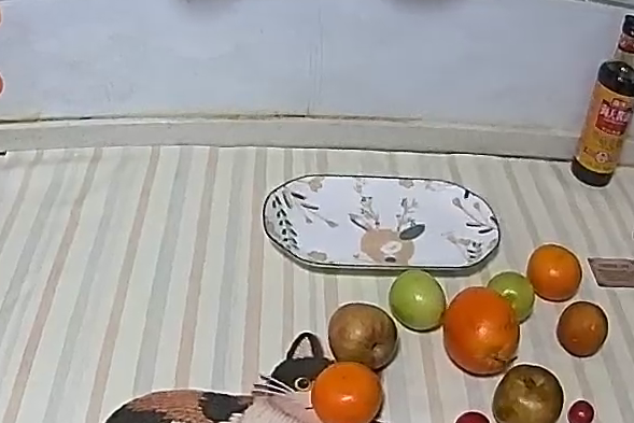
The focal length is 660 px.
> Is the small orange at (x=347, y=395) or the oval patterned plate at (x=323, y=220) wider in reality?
The oval patterned plate.
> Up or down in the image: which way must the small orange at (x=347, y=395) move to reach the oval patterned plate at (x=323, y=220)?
Up.
